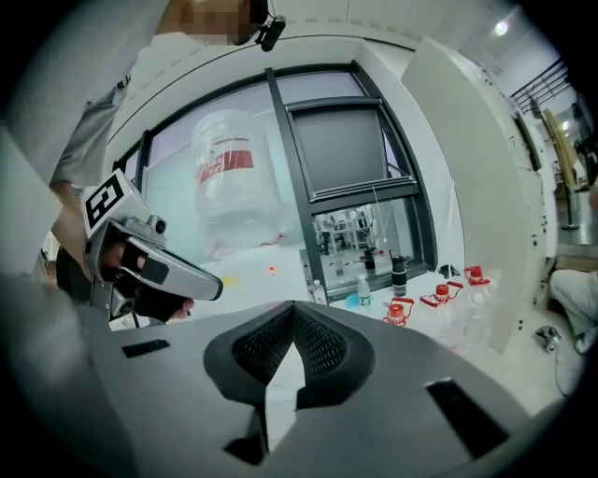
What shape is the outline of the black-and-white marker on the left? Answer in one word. Square
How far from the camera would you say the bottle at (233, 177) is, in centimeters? 31.9 cm
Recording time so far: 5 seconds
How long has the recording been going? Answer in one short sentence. The recording has been going for 5 seconds.
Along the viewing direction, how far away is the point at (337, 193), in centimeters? 89.1 cm
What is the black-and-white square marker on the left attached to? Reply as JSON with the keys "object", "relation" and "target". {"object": "black-and-white square marker", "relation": "on", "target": "hand-held gripper device"}
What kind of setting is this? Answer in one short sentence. It is an indoor room with pale walls and a dark-framed window.
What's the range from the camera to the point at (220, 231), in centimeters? 33.8 cm
